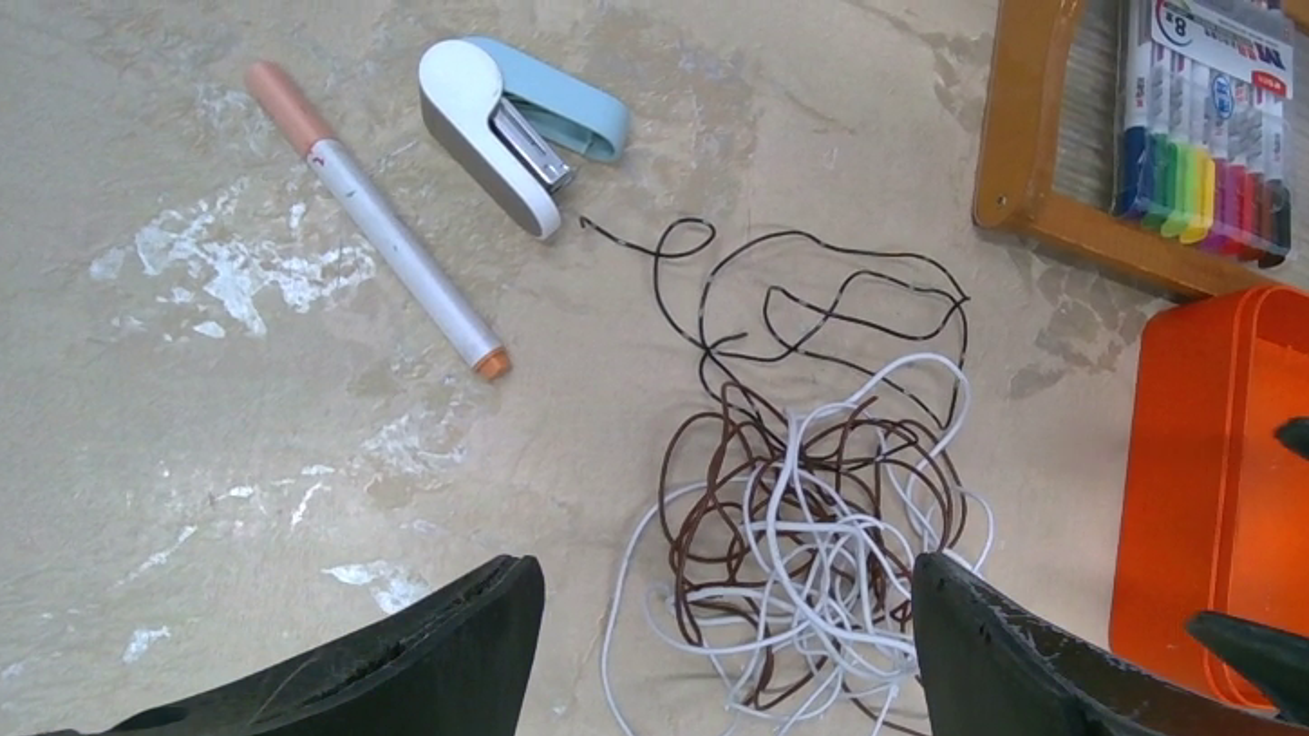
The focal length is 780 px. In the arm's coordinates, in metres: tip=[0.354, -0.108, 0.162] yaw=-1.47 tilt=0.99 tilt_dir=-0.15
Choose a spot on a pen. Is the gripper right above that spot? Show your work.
Pen: pixel (270, 85)
Spot straight below the gripper: (598, 552)
Gap right in the picture ≈ -0.113 m
Gap up in the picture ≈ 0.151 m
Picture right, in the arm's axes = (cos(yaw), sin(yaw)) = (cos(-1.47), sin(-1.47)) = (0.101, -0.995)
Picture up, in the arm's axes = (-sin(yaw), cos(yaw)) = (0.995, 0.101)
Move = gap right · picture right + gap up · picture up = -0.113 · (0.101, -0.995) + 0.151 · (0.995, 0.101) = (0.139, 0.128) m
New position = tip + move = (0.354, -0.108) + (0.139, 0.128) = (0.493, 0.020) m
Length of the move = √(0.139² + 0.128²) = 0.189 m
Lined up (within 0.02 m)? 0.189 ≥ 0.02, so no
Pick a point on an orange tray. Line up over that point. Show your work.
Orange tray: pixel (1261, 541)
Spot straight below the gripper: (598, 552)
Gap right in the picture ≈ 0.340 m
Gap up in the picture ≈ 0.003 m
Picture right, in the arm's axes = (cos(yaw), sin(yaw)) = (cos(-1.47), sin(-1.47)) = (0.101, -0.995)
Picture up, in the arm's axes = (-sin(yaw), cos(yaw)) = (0.995, 0.101)
Move = gap right · picture right + gap up · picture up = 0.340 · (0.101, -0.995) + 0.003 · (0.995, 0.101) = (0.037, -0.338) m
New position = tip + move = (0.354, -0.108) + (0.037, -0.338) = (0.391, -0.446) m
Length of the move = √(0.037² + (-0.338)²) = 0.340 m
Lined up before moving (within 0.02 m)? 0.340 ≥ 0.02, so no
